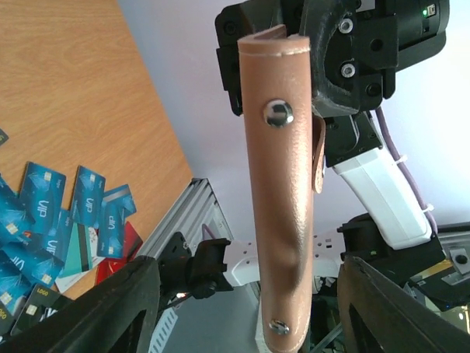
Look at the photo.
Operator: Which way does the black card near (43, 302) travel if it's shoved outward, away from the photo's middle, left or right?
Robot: left
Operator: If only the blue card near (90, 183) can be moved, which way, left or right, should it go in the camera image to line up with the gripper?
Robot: right
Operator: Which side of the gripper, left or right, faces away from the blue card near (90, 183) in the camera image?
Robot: right
